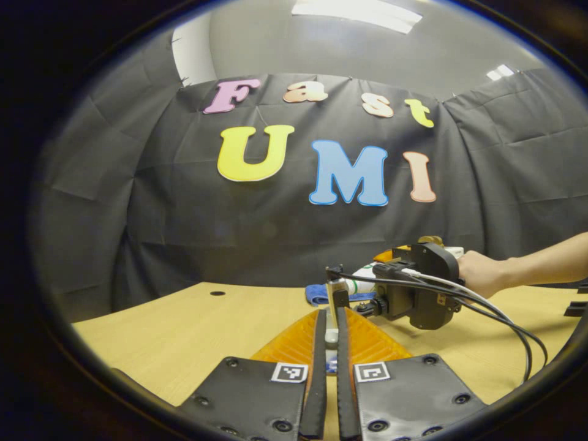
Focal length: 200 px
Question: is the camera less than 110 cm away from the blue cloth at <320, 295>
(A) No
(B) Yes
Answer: (B) Yes

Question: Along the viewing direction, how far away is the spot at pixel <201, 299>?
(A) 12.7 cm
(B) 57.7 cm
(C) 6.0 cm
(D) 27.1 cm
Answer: (B) 57.7 cm

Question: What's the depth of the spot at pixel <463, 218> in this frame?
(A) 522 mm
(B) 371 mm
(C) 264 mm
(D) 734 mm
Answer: (D) 734 mm

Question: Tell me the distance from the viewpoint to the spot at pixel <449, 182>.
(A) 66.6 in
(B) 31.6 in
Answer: (B) 31.6 in

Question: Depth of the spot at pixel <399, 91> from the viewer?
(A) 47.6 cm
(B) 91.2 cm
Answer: (B) 91.2 cm

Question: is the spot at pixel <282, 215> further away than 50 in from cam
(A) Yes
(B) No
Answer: (B) No

